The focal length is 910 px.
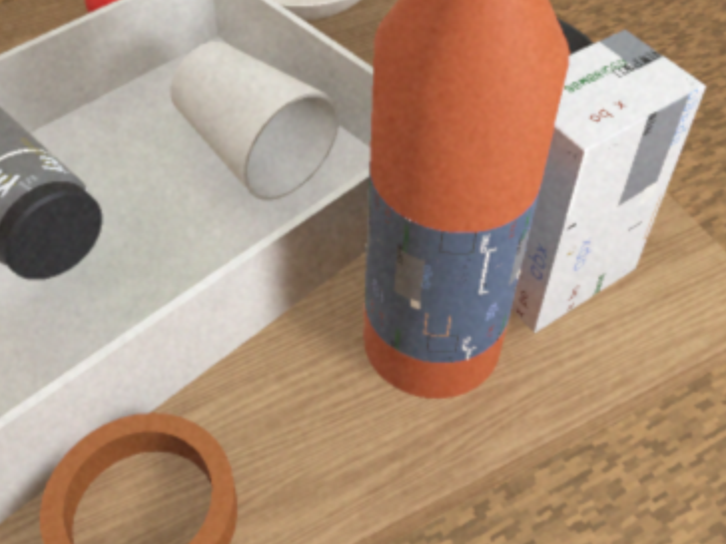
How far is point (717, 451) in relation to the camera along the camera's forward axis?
55.31 inches

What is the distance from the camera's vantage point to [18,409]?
1.515 ft

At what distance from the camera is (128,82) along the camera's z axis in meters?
0.72

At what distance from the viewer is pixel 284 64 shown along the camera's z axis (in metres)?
0.71

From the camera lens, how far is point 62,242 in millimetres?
533

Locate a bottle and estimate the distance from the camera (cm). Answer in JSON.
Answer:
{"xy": [459, 144], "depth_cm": 38.7}

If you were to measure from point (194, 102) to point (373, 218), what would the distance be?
0.714 ft

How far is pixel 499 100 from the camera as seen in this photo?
14.58 inches

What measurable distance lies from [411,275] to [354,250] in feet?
0.48

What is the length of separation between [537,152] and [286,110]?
0.975ft

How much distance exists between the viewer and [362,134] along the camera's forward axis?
68.1 cm

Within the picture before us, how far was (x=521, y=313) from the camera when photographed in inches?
23.12

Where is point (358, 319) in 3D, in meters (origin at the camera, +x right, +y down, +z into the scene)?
(-0.003, 0.030, 0.590)

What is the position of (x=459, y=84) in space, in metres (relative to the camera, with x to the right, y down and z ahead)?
(0.040, -0.077, 0.368)
